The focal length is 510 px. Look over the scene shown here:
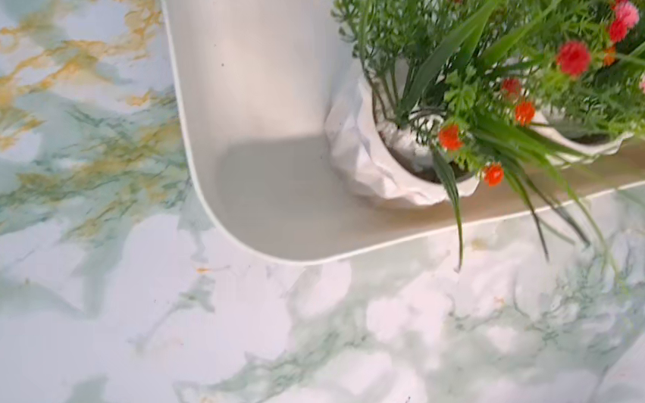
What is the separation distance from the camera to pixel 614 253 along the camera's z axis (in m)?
0.36

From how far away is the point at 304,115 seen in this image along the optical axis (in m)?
0.32

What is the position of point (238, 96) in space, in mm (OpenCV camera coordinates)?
(-44, -58, 312)

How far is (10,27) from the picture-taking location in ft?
0.99

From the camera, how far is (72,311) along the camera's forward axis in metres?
0.30

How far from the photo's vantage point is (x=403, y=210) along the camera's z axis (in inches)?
11.35

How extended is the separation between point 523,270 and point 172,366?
23.2cm

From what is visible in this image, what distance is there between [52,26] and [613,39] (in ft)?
0.92

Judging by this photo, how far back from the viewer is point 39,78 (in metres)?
0.30

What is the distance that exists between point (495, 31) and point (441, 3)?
0.078 ft

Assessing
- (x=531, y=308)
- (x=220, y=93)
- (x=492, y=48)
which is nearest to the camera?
(x=492, y=48)

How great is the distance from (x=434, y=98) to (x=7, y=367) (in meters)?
0.25

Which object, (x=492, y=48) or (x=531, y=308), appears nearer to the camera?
(x=492, y=48)

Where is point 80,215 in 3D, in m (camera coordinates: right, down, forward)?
(-0.123, 0.006, 0.305)

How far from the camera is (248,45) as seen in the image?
313 mm

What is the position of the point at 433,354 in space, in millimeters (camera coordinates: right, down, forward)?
(78, 96, 335)

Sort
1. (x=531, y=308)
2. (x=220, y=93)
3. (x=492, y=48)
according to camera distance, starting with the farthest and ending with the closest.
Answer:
(x=531, y=308) > (x=220, y=93) > (x=492, y=48)

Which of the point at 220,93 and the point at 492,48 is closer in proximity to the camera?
the point at 492,48

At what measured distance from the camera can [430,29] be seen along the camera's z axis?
205mm

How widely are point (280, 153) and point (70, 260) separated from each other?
0.395ft

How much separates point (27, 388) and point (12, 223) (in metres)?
0.08

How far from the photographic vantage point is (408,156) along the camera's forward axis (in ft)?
0.85
